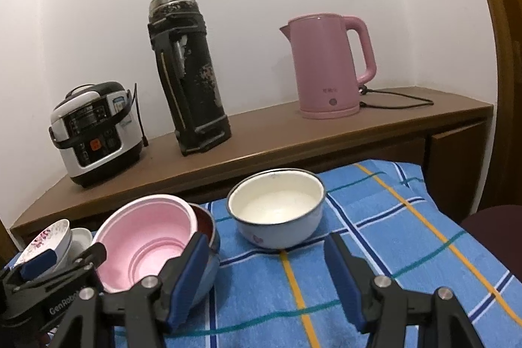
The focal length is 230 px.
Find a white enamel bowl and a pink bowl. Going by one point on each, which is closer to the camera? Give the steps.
White enamel bowl: at (277, 209), depth ≈ 27.8 cm
Pink bowl: at (148, 244), depth ≈ 22.1 cm
Depths: 22.1 < 27.8
Answer: pink bowl
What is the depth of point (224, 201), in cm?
33.7
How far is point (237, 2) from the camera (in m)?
0.560
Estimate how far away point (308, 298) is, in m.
0.170
